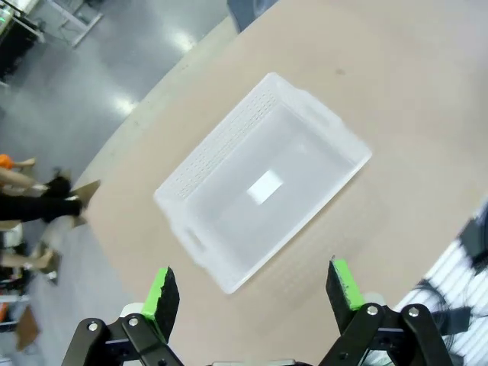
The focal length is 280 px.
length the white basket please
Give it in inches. 12.1 inches.
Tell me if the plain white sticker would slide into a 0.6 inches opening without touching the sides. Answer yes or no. No.
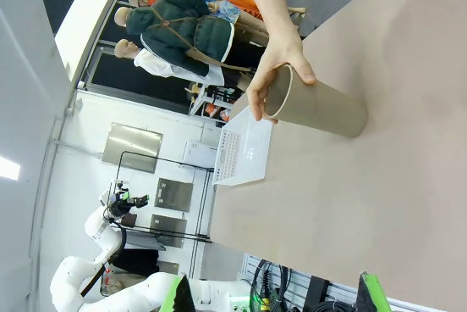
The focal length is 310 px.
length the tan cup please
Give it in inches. 6.7 inches.
